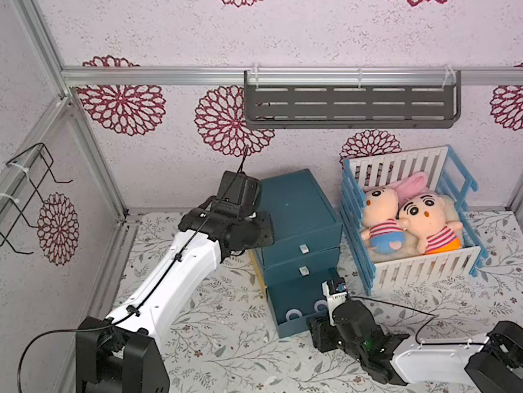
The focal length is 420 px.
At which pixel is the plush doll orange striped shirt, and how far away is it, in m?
(424, 216), 1.025 m
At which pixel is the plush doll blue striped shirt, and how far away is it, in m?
(388, 238), 1.056 m
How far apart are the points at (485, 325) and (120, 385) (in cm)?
84.0
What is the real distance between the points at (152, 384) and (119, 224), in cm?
89.3
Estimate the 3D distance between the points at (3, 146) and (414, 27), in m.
0.864
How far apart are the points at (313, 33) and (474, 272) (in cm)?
70.2
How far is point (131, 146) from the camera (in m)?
1.112
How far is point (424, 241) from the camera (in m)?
1.044
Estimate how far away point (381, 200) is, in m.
1.045
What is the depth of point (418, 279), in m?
1.066
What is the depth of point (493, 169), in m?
1.177
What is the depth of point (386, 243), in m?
1.017
